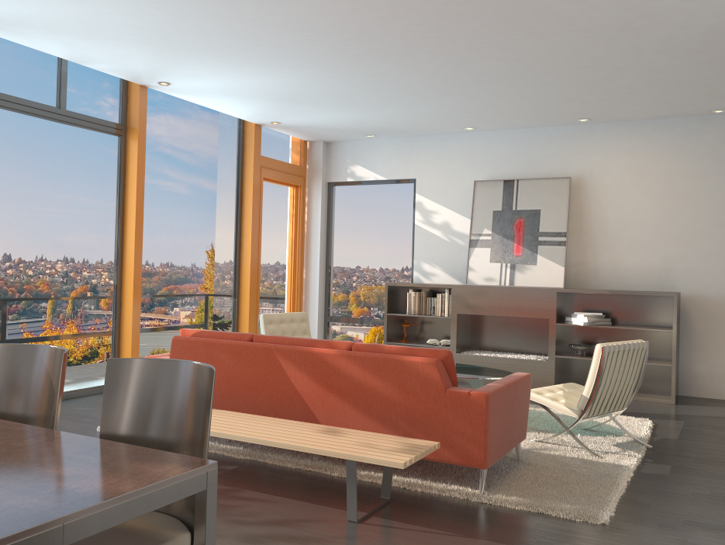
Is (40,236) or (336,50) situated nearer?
(336,50)

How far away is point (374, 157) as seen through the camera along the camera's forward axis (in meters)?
9.59

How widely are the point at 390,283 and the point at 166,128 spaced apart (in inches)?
128

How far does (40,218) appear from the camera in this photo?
6.29 meters

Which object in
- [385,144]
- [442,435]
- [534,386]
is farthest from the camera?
[385,144]

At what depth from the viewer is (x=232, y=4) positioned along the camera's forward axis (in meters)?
4.82

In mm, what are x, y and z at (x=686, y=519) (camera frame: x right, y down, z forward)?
(1755, 1337, 3733)

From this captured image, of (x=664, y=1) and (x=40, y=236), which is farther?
(x=40, y=236)

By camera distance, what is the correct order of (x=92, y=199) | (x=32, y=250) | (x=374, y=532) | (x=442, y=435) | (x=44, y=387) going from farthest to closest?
1. (x=92, y=199)
2. (x=32, y=250)
3. (x=442, y=435)
4. (x=374, y=532)
5. (x=44, y=387)

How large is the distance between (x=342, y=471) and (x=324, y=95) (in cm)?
427

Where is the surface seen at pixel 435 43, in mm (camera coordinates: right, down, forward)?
(589, -1845, 5530)

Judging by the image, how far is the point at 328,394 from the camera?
14.2 feet

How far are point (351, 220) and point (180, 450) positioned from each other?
7635 mm

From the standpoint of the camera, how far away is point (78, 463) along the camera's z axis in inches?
79.3

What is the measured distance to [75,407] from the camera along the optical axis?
6.23 m

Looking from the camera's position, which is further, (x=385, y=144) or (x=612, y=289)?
(x=385, y=144)

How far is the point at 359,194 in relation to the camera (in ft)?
32.1

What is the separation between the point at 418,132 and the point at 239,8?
445cm

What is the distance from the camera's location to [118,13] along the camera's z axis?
507cm

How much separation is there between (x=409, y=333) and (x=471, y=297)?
4.19ft

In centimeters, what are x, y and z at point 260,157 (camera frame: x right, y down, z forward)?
(-132, -149, 892)

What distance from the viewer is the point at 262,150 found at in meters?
9.11

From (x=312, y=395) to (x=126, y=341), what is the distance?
11.3 feet
